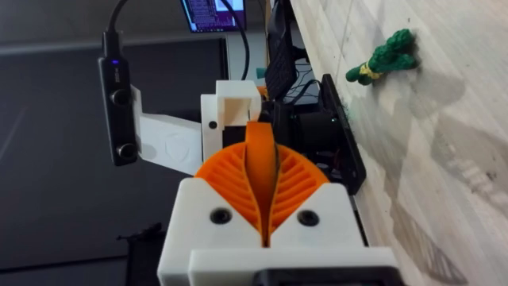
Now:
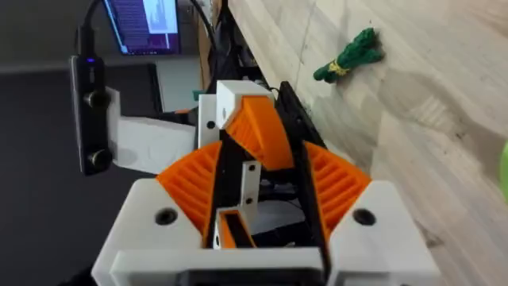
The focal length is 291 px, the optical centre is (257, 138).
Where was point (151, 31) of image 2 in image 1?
[218, 9]
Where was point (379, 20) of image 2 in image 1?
[418, 19]
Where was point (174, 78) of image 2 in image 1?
[241, 52]
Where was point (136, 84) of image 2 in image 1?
[205, 59]
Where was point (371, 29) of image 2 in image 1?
[407, 31]
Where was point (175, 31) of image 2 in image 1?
[241, 8]
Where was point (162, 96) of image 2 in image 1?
[229, 70]
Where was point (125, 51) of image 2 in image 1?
[194, 28]
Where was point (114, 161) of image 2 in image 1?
[140, 154]
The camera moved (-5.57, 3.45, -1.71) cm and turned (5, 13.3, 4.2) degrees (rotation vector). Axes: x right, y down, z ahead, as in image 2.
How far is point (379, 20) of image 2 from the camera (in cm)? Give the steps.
In image 1: (418, 19)
Lens distortion: small
Corrected for the turn = (418, 19) rotated by (-5, -13.3, -4.2) degrees = (328, 49)
Shift in x = 328 - 379 = -51 px
Pixels from centre = 328 - 257 = 71 px
Depth = (focal length * move right - pixels from centre * move ahead) / shift = (291 * (-5.57) - 71 * (-1.71)) / (-51) = (-1620.87 - (-121.41)) / (-51) = -1499.46 / (-51) = 29.4 cm
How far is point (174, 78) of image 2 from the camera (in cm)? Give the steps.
In image 1: (241, 52)
Lens distortion: small
Corrected for the turn = (241, 52) rotated by (-5, -13.3, -4.2) degrees = (167, 80)
Shift in x = 167 - 174 = -7 px, too small to triangulate
Depth: about 260.9 cm
